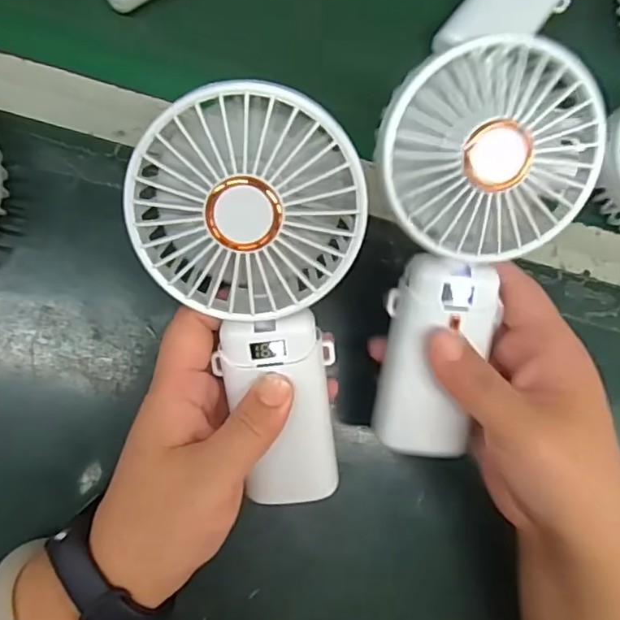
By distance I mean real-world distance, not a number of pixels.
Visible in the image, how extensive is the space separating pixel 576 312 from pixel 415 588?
0.603 ft

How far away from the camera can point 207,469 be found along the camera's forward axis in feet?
0.725

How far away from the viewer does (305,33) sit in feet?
1.129

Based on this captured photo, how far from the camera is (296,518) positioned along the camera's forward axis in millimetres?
312

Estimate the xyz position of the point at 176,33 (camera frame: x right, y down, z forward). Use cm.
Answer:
(-7.7, -15.8, 32.4)

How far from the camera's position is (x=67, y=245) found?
0.287m

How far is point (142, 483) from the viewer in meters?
0.226

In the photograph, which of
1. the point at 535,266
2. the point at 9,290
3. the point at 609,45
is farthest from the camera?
the point at 609,45

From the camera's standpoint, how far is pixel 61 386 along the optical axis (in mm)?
286

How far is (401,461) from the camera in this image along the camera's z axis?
331mm

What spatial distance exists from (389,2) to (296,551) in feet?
1.055

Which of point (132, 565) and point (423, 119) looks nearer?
point (132, 565)

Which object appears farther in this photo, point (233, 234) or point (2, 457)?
point (2, 457)

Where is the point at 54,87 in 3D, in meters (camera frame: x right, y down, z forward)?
(-0.135, -0.117, 0.293)

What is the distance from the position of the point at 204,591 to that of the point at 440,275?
0.651 feet

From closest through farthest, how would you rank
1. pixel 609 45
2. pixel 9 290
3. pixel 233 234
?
pixel 233 234 → pixel 9 290 → pixel 609 45

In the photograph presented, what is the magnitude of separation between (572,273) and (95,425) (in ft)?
0.938

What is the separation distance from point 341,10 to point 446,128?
5.53 inches

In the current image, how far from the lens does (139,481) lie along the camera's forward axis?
0.226 m

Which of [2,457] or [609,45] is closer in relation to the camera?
[2,457]

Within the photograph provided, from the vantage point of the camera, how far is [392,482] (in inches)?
13.00

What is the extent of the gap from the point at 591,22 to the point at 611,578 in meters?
0.340

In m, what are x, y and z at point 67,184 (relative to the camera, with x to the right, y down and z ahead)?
(-0.124, -0.064, 0.284)
